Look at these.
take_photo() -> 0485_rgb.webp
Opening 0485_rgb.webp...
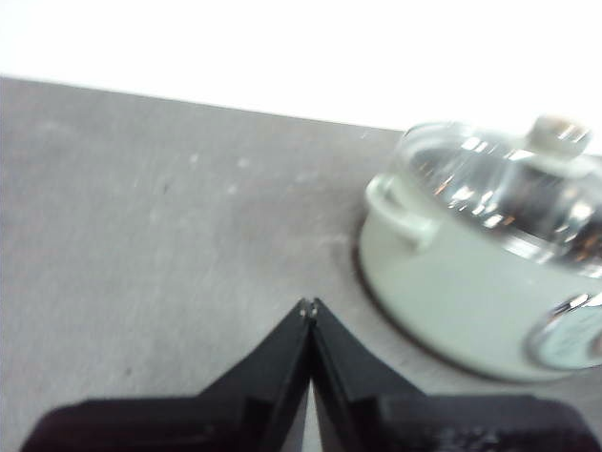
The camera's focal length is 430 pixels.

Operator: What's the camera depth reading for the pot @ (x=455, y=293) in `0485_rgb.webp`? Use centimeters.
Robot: 32.9 centimeters
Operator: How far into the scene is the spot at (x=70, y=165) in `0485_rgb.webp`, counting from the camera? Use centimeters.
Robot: 51.5 centimeters
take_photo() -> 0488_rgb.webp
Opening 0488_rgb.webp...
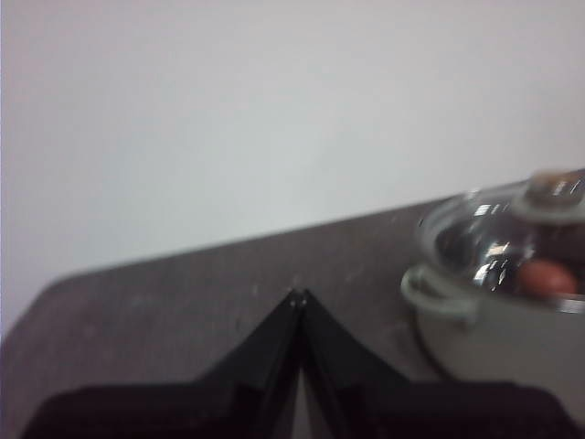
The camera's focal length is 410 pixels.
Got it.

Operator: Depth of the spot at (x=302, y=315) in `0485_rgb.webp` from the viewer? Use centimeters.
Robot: 11.7 centimeters
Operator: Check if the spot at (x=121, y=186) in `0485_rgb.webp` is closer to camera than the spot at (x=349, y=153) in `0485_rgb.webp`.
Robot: yes
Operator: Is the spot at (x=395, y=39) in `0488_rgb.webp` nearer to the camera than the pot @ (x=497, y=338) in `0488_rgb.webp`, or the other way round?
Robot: the pot @ (x=497, y=338) in `0488_rgb.webp`
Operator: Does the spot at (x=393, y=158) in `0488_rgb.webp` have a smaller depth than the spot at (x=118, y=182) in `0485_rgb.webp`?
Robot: no
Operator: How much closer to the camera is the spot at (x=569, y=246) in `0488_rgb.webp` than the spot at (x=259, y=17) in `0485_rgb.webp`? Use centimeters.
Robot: 28.7 centimeters
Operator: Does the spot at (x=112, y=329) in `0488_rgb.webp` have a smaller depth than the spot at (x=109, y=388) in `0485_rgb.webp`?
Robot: no
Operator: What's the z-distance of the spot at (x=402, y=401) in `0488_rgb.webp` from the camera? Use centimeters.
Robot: 5.4 centimeters
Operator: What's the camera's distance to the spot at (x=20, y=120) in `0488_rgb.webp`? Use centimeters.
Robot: 67.7 centimeters
